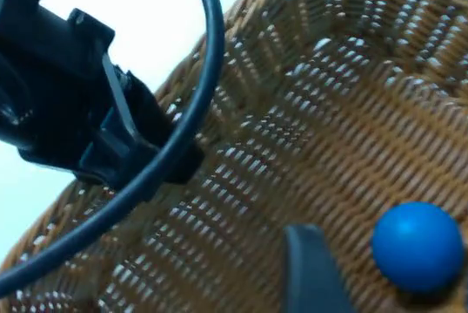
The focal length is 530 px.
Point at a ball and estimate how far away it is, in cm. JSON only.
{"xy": [417, 241], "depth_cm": 28.5}
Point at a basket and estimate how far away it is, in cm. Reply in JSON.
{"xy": [341, 119], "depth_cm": 35.6}
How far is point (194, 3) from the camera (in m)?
0.443
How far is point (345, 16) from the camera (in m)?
0.353
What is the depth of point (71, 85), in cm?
23.1
